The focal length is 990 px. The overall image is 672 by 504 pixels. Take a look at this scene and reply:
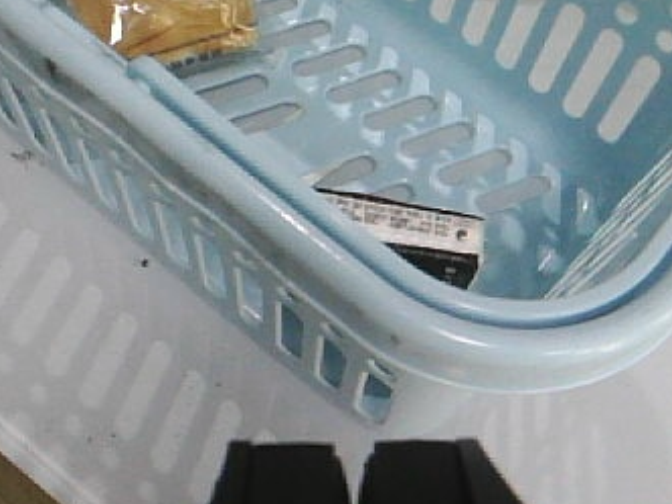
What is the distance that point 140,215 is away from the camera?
1.299 feet

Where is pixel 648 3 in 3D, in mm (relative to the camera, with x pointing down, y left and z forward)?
(-95, -119, 382)

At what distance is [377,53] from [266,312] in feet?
0.57

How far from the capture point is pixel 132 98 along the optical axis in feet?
0.80

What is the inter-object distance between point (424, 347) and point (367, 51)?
0.28 metres

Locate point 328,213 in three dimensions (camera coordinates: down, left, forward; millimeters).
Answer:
(-9, 2, 235)

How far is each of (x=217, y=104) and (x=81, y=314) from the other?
0.12 metres

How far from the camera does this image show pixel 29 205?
43.3 cm

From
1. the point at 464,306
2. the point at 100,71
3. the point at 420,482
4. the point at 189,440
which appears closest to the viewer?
the point at 420,482

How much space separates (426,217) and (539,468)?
11.5 centimetres

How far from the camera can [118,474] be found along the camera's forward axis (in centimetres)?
38.7

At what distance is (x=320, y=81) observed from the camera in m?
0.47

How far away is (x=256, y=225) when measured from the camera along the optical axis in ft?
0.78

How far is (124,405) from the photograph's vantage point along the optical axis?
39.9cm

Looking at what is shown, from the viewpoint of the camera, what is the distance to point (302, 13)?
488 mm

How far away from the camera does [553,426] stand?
0.41 m

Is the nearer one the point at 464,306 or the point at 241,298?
the point at 464,306

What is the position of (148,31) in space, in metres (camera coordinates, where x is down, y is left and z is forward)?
(-0.094, 0.080, 0.424)

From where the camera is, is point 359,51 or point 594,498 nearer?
point 594,498

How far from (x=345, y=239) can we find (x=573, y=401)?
0.22m

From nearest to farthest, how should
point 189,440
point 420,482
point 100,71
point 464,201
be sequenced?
point 420,482 → point 100,71 → point 189,440 → point 464,201

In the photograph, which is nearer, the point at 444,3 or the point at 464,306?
the point at 464,306

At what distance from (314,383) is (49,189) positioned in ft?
0.48
